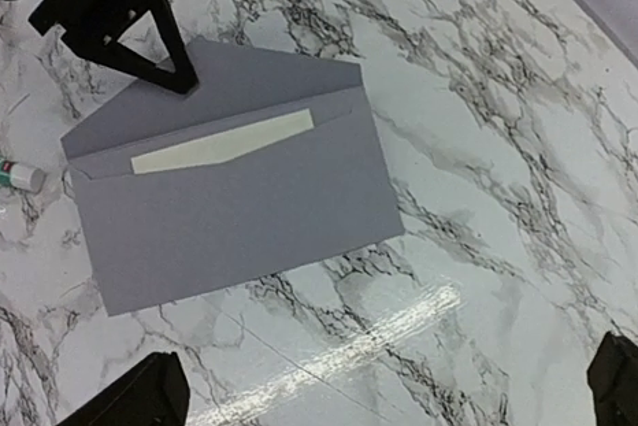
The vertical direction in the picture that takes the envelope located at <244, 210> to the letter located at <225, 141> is up.
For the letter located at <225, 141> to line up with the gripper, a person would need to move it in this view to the right.
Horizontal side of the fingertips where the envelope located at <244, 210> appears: left
